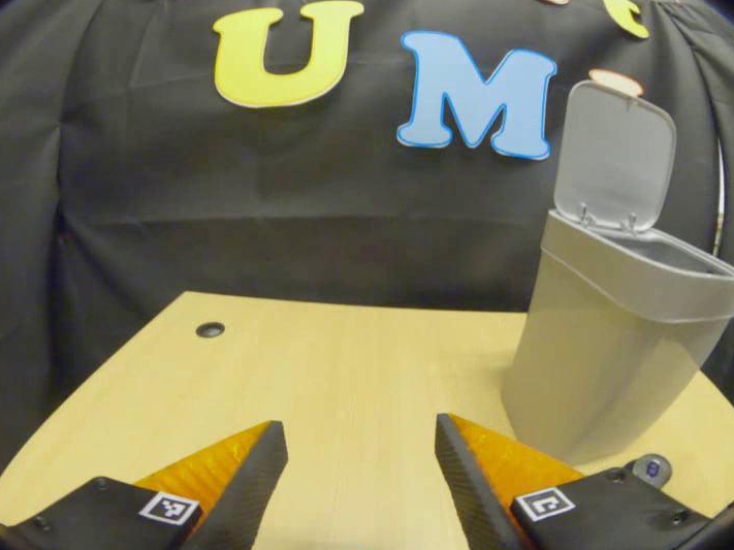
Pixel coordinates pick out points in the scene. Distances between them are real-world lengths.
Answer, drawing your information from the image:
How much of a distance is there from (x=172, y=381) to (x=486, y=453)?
1.634 ft

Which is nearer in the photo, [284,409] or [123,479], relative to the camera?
[123,479]

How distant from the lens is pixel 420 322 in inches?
26.41

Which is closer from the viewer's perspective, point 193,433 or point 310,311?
point 193,433

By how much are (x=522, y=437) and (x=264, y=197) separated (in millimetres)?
732

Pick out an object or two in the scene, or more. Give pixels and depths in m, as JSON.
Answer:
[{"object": "light wooden table", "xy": [338, 362], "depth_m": 0.530}, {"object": "grey bin", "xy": [609, 353], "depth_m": 0.236}]

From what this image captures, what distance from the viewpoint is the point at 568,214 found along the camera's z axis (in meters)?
0.376

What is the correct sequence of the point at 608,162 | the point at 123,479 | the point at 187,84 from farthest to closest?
the point at 187,84 > the point at 608,162 > the point at 123,479

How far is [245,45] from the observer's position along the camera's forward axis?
0.583 m

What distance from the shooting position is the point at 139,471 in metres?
0.263

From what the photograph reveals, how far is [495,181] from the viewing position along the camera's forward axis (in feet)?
2.410

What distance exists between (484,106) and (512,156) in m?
0.155

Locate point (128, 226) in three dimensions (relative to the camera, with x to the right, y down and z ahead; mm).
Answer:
(-643, -152, 716)

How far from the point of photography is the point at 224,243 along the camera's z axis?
0.752 m

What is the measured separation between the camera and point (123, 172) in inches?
26.23

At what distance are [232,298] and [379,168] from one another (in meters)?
0.479

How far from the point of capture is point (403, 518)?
0.855ft

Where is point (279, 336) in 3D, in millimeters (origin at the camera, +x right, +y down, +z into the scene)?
(-163, 131, 588)
